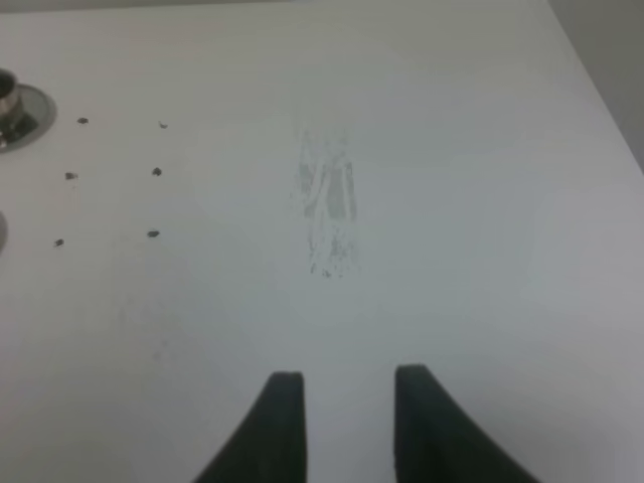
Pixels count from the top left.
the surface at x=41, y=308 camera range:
42 centimetres
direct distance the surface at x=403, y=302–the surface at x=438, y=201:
10 centimetres
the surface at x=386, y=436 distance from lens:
36 centimetres
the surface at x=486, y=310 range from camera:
42 centimetres
